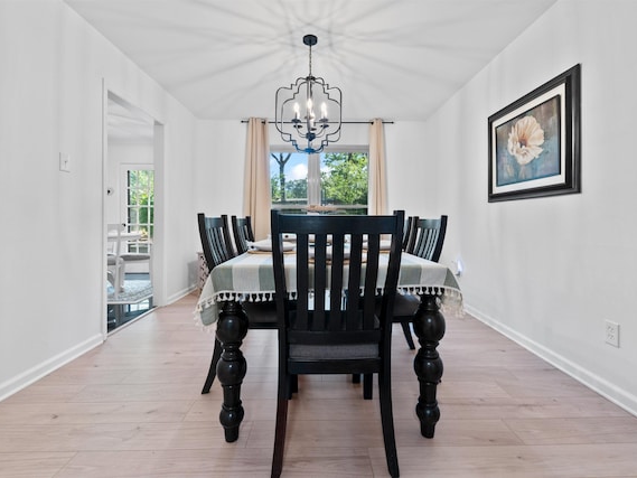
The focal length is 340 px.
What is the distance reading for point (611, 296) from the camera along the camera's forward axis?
170cm

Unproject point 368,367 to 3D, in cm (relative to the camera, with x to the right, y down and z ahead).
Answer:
(18, 47, 122)

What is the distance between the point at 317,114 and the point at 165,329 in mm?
3076

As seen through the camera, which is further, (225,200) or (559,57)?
(225,200)

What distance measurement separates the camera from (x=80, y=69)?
2354mm

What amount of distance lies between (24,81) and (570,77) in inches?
123

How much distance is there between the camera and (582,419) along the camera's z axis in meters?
1.50

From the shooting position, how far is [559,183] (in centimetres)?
204

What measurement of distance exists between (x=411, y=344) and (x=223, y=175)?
3463mm

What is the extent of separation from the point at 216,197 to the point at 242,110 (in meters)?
1.22

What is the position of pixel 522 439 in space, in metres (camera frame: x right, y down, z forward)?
(0.85, 0.83, 1.37)

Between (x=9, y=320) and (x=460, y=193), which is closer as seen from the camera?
(x=9, y=320)

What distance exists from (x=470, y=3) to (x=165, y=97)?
301 centimetres

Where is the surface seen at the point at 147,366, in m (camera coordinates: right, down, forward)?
(-1.07, 0.80, 2.13)

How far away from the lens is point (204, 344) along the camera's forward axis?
8.22 ft

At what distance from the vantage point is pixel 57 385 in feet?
6.22

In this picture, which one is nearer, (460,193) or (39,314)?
(39,314)

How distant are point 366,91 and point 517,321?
2697 millimetres

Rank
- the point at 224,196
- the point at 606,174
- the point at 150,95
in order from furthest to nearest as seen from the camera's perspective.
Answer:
1. the point at 224,196
2. the point at 150,95
3. the point at 606,174

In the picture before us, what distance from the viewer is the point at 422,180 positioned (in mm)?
4689

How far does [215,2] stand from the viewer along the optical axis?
221 centimetres

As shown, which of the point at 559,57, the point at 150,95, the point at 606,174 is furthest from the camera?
the point at 150,95

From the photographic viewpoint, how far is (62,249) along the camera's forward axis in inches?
86.8
